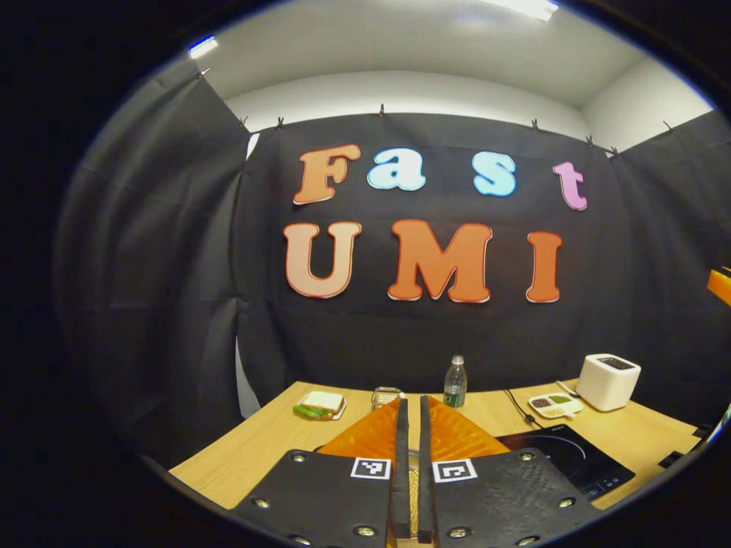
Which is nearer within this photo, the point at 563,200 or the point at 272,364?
the point at 563,200

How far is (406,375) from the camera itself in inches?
29.93

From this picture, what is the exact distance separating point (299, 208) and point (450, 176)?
23.35 inches

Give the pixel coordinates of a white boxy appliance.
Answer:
(608, 380)

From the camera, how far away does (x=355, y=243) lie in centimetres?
84.5

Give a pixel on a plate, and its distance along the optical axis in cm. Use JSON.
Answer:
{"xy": [340, 412], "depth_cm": 56.0}

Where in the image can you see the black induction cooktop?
(574, 456)

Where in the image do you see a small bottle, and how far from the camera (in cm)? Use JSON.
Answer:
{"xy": [454, 382], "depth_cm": 54.7}

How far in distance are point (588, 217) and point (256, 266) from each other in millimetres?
1294

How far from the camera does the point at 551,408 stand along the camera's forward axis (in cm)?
42.1

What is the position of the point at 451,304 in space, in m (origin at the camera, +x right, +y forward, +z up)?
(0.271, 0.728, -0.112)

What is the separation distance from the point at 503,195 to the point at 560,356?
0.669m

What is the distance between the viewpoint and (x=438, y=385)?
71.9 centimetres

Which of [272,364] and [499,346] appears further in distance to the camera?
[272,364]

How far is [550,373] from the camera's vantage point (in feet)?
1.916

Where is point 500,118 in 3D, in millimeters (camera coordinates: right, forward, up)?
(607, 826, 891)

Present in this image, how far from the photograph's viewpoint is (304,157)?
0.945 meters

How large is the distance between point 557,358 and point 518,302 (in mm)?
279

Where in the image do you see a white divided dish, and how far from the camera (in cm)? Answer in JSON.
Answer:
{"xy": [554, 404], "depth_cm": 43.4}

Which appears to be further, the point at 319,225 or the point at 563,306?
the point at 319,225

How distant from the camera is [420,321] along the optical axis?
29.82 inches

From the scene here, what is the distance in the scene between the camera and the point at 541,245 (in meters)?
0.633

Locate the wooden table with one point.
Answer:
(253, 449)
